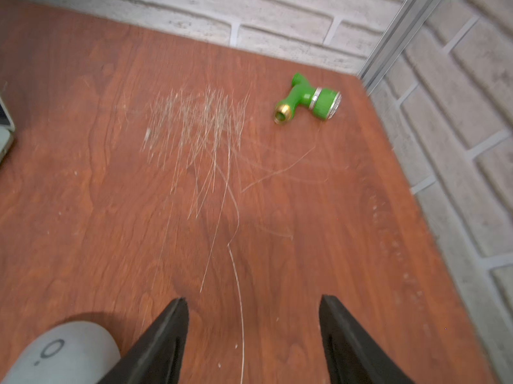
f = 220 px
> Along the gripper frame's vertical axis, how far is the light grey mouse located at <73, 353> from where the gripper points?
down: 0.049 m
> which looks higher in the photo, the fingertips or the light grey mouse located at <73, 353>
the fingertips
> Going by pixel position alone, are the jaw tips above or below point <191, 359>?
above
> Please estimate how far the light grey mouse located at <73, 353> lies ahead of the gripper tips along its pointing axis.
0.009 m
